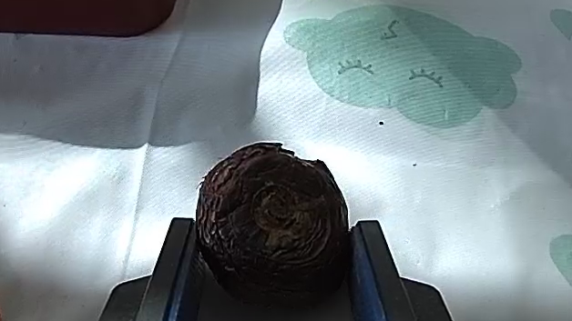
Input: Would the dark wrinkled round fruit @ <272, 221> make it through a 7 cm-wide passage? Return a boolean.
Output: True
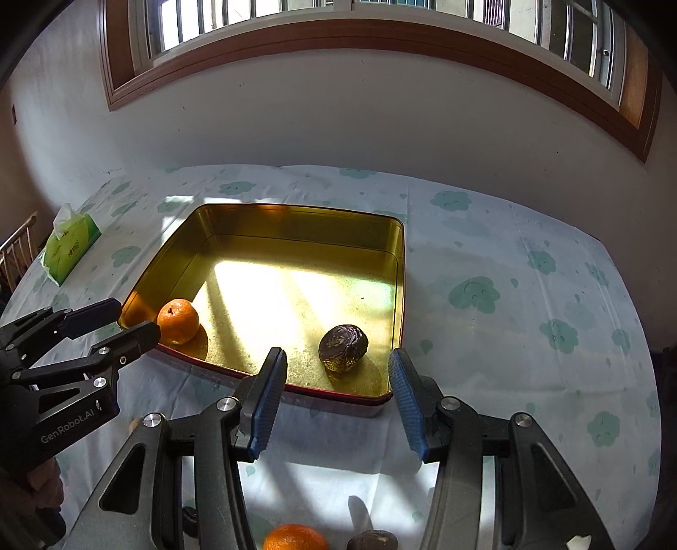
Input: Would the dark fruit @ <342, 347> make it through a 2 cm-wide passage? Return a boolean.
Output: False
